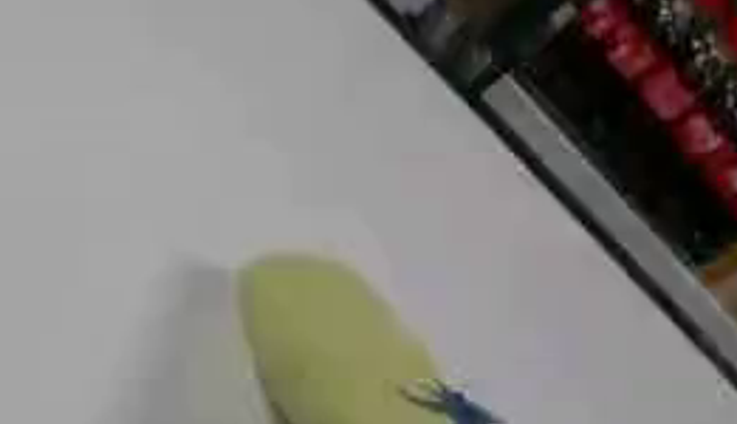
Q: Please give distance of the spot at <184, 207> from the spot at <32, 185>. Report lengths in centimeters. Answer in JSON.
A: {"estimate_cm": 5.3}
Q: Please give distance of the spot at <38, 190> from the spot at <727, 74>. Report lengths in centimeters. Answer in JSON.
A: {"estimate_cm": 107.9}
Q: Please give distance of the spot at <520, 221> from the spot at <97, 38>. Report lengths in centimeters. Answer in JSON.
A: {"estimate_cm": 30.2}
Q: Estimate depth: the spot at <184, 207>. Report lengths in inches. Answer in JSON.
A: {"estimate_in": 10.3}
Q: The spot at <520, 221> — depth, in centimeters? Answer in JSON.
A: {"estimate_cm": 52.4}
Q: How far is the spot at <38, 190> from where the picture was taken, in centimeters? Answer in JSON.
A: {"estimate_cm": 21.7}
